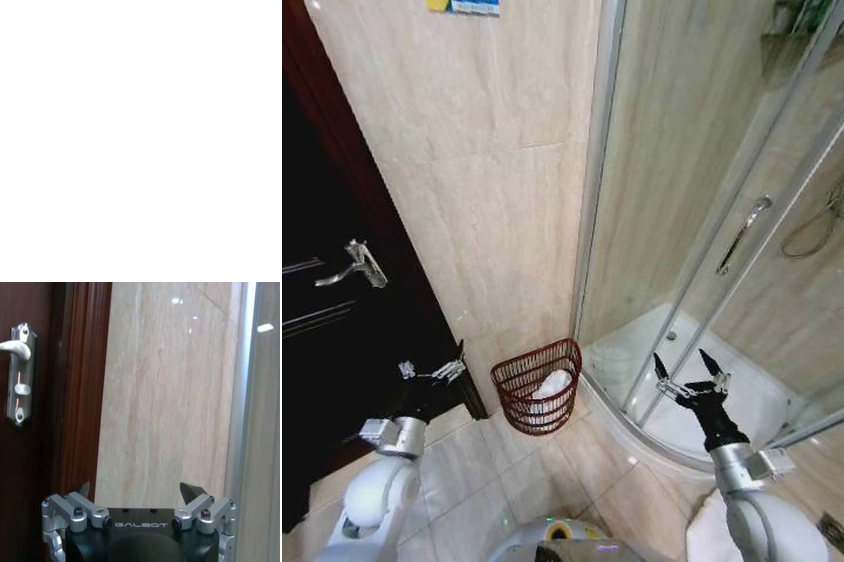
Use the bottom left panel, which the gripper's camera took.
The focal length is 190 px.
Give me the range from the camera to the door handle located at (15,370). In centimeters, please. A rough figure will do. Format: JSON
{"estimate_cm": 35}
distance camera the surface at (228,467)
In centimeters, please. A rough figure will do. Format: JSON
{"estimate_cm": 67}
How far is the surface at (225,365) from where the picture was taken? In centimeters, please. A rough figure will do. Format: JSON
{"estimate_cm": 64}
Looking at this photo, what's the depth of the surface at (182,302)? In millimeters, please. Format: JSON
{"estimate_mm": 499}
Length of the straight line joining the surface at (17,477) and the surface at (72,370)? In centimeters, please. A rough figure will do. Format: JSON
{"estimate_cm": 21}
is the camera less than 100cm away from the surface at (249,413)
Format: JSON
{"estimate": true}
